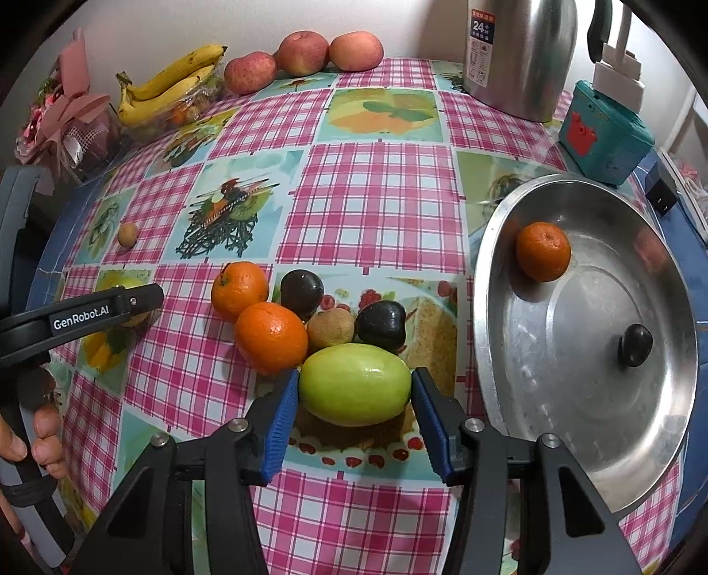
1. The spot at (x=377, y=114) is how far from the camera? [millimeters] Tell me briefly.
218 mm.
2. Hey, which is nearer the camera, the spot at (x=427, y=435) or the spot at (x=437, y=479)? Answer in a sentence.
It's the spot at (x=427, y=435).
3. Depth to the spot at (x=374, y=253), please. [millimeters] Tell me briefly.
Roughly 167 mm from the viewpoint.
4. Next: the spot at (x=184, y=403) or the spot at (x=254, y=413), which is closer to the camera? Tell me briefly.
The spot at (x=254, y=413), by the look of it.
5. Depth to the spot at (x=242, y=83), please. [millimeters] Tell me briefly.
Looks like 264 mm.
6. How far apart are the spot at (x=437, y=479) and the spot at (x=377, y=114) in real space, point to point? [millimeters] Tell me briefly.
Close to 298 mm.
